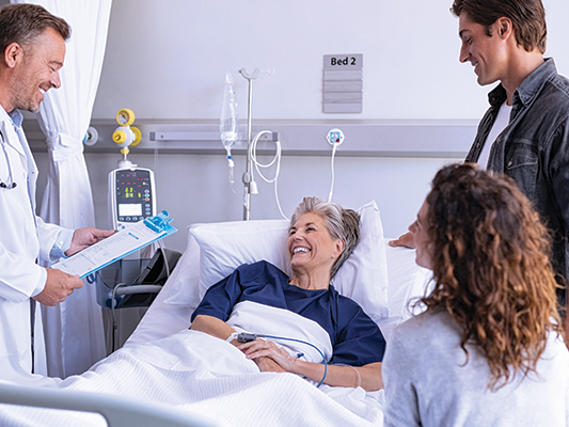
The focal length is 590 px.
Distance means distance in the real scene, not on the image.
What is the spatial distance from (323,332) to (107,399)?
42.5 inches

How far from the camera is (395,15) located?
8.70ft

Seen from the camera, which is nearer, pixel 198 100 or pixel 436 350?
pixel 436 350

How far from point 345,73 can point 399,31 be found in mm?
299

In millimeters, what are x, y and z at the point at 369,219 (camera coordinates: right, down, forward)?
(332, 23, 2306)

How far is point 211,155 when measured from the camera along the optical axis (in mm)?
2945

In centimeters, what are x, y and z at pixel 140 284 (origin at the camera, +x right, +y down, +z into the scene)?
(-62, 31, 254)

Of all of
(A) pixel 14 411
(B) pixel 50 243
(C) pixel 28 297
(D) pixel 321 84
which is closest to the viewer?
(A) pixel 14 411

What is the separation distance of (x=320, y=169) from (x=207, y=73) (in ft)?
2.40

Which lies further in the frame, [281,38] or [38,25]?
[281,38]

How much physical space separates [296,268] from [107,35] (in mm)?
1658

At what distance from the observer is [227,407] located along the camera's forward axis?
4.36ft

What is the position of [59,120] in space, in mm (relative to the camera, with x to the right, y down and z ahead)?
(-983, -408, 2562)

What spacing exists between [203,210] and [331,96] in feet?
2.82

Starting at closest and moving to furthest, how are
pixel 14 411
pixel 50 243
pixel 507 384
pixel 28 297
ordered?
pixel 507 384
pixel 14 411
pixel 28 297
pixel 50 243

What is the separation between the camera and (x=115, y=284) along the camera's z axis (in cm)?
256

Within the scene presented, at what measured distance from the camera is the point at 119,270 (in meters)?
2.58

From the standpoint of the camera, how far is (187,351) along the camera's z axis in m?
1.67

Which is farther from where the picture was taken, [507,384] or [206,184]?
[206,184]

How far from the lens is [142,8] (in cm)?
294

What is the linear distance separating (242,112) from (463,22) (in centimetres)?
151

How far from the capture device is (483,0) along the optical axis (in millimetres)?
1423

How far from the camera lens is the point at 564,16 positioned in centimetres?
252
